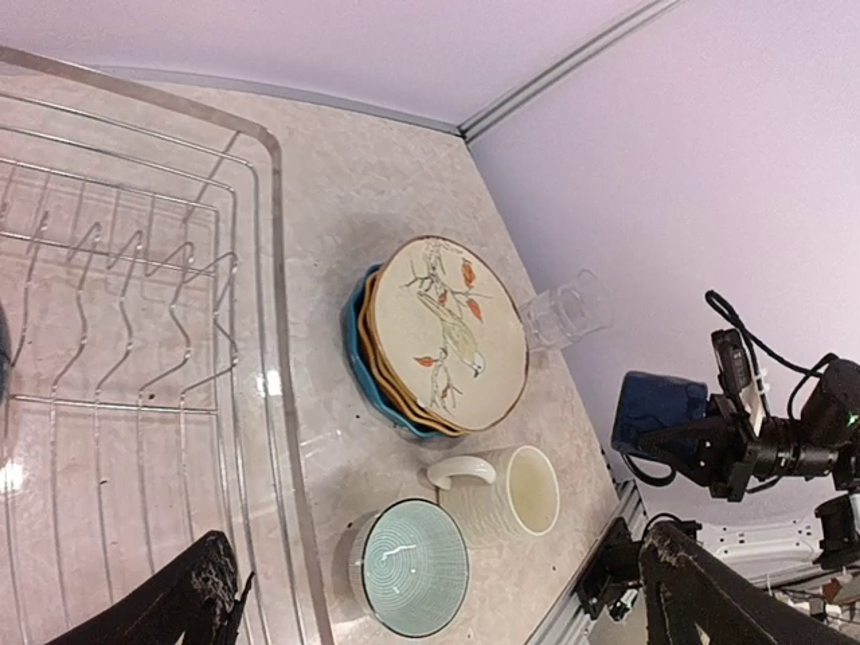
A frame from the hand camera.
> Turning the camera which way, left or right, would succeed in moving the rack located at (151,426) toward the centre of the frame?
Left.
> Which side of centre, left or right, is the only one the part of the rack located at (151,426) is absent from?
Right.
